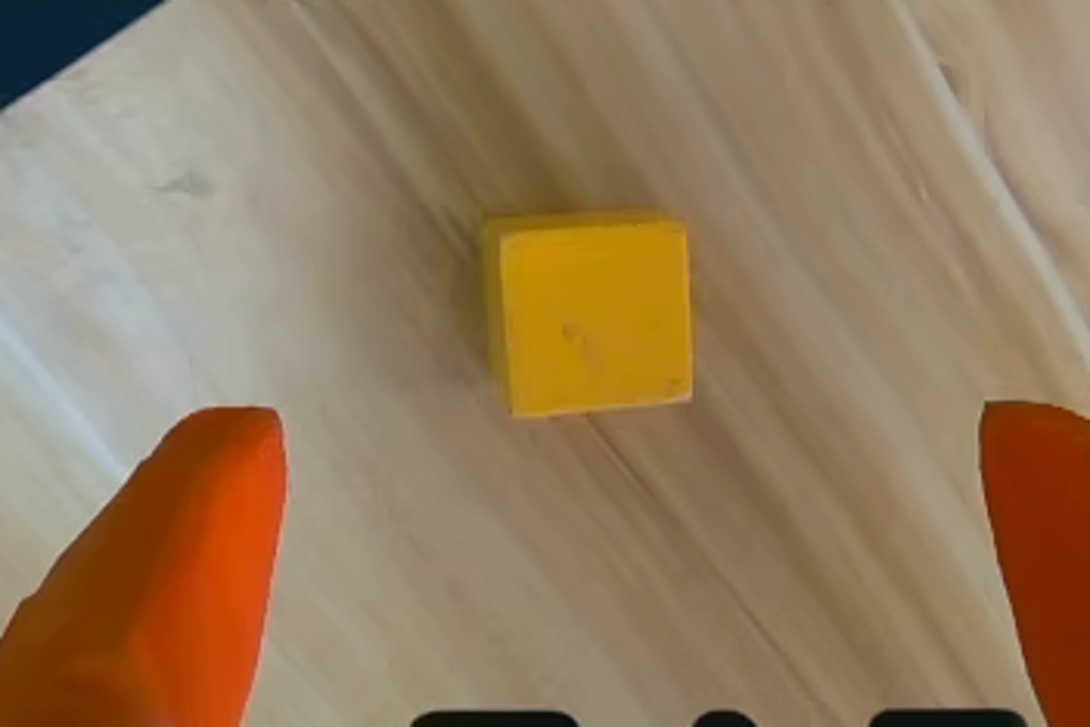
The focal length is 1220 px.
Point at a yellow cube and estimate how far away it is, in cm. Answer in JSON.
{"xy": [588, 312], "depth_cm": 25.6}
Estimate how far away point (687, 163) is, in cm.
29.4
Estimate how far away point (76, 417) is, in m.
0.279
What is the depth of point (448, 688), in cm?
31.0
